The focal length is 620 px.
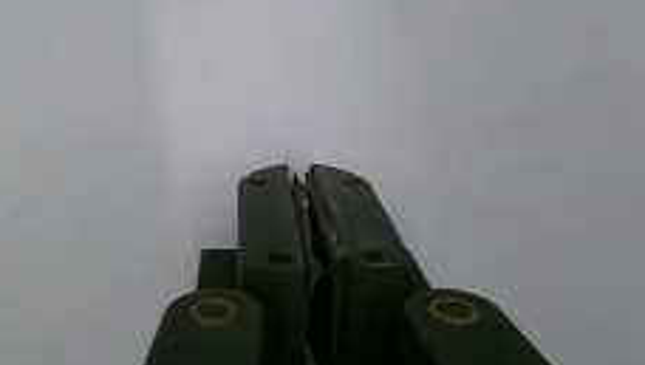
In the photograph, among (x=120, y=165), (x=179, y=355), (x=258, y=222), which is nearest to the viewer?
(x=179, y=355)

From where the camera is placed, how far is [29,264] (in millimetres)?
107

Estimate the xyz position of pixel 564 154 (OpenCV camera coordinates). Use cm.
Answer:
(4.7, -0.5, 12.7)

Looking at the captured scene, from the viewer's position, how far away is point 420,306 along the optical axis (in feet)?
0.236

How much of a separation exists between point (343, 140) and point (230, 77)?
0.083 ft

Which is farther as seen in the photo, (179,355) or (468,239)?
(468,239)

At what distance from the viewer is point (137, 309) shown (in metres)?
0.108

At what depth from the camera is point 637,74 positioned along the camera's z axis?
133 millimetres

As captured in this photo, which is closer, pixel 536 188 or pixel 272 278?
pixel 272 278

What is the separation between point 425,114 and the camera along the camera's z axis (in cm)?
12.5

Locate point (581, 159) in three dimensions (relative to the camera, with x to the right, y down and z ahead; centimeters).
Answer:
(5.0, -0.4, 12.7)

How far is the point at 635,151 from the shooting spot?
0.129m

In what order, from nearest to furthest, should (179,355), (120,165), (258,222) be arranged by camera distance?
(179,355) → (258,222) → (120,165)

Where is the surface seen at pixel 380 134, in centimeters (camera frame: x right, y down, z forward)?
(1.1, -0.9, 12.2)

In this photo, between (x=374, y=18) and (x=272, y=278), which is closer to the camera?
(x=272, y=278)

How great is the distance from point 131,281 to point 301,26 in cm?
6.0

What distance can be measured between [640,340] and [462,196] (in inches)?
1.69

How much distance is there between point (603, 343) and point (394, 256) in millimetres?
63

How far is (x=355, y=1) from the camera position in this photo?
0.128 metres

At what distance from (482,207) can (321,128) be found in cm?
3.5

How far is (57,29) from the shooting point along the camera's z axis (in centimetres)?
11.8

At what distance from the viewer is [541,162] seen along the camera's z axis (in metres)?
0.126

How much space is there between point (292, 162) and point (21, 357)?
2.42 inches
